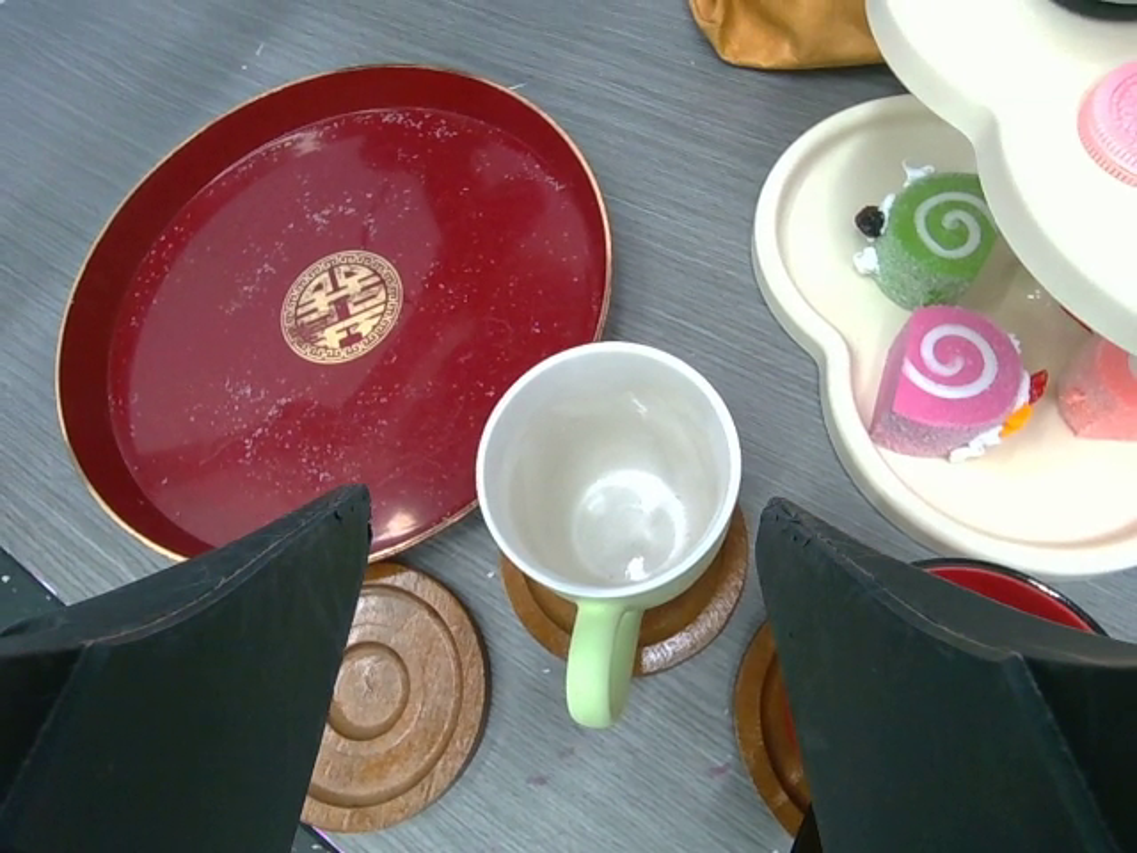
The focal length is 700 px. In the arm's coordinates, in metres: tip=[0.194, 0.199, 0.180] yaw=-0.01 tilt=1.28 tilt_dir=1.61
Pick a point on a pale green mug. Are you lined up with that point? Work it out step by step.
Pale green mug: at (610, 457)
Spot straight below the gripper: (631, 613)
Offset right in the picture ≈ -0.004 m
Offset up in the picture ≈ 0.060 m
Picture right, in the arm's axes = (cos(yaw), sin(yaw)) = (cos(-0.01), sin(-0.01)) = (1.000, -0.010)
Picture up, in the arm's axes = (-sin(yaw), cos(yaw)) = (0.010, 1.000)
Move = offset right * picture right + offset up * picture up = -0.004 * (1.000, -0.010) + 0.060 * (0.010, 1.000) = (-0.003, 0.060) m
Goal = tip + move = (0.194, 0.199) + (-0.003, 0.060) = (0.191, 0.259) m
Length of the move = sqrt((-0.003)^2 + 0.060^2) = 0.060 m
Lined up (within 0.02 m)? 0.060 >= 0.02, so no
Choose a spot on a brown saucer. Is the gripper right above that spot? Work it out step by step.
Brown saucer: at (409, 702)
Spot straight below the gripper: (631, 613)
Offset right in the picture ≈ -0.095 m
Offset up in the picture ≈ -0.036 m
Picture right, in the arm's axes = (cos(yaw), sin(yaw)) = (cos(-0.01), sin(-0.01)) = (1.000, -0.010)
Picture up, in the arm's axes = (-sin(yaw), cos(yaw)) = (0.010, 1.000)
Move = offset right * picture right + offset up * picture up = -0.095 * (1.000, -0.010) + (-0.036) * (0.010, 1.000) = (-0.095, -0.035) m
Goal = tip + move = (0.194, 0.199) + (-0.095, -0.035) = (0.099, 0.164) m
Length of the move = sqrt((-0.095)^2 + (-0.035)^2) = 0.101 m
Lined up (within 0.02 m)? 0.101 >= 0.02, so no
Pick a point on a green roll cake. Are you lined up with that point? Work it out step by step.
Green roll cake: at (933, 235)
Spot straight below the gripper: (631, 613)
Offset right in the picture ≈ 0.141 m
Offset up in the picture ≈ 0.154 m
Picture right, in the arm's axes = (cos(yaw), sin(yaw)) = (cos(-0.01), sin(-0.01)) = (1.000, -0.010)
Picture up, in the arm's axes = (-sin(yaw), cos(yaw)) = (0.010, 1.000)
Move = offset right * picture right + offset up * picture up = 0.141 * (1.000, -0.010) + 0.154 * (0.010, 1.000) = (0.143, 0.153) m
Goal = tip + move = (0.194, 0.199) + (0.143, 0.153) = (0.337, 0.352) m
Length of the move = sqrt(0.143^2 + 0.153^2) = 0.209 m
Lined up (within 0.02 m)? 0.209 >= 0.02, so no
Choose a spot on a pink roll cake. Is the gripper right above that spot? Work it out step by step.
Pink roll cake: at (953, 382)
Spot straight below the gripper: (631, 613)
Offset right in the picture ≈ 0.135 m
Offset up in the picture ≈ 0.082 m
Picture right, in the arm's axes = (cos(yaw), sin(yaw)) = (cos(-0.01), sin(-0.01)) = (1.000, -0.010)
Picture up, in the arm's axes = (-sin(yaw), cos(yaw)) = (0.010, 1.000)
Move = offset right * picture right + offset up * picture up = 0.135 * (1.000, -0.010) + 0.082 * (0.010, 1.000) = (0.136, 0.081) m
Goal = tip + move = (0.194, 0.199) + (0.136, 0.081) = (0.330, 0.280) m
Length of the move = sqrt(0.136^2 + 0.081^2) = 0.158 m
Lined up (within 0.02 m)? 0.158 >= 0.02, so no
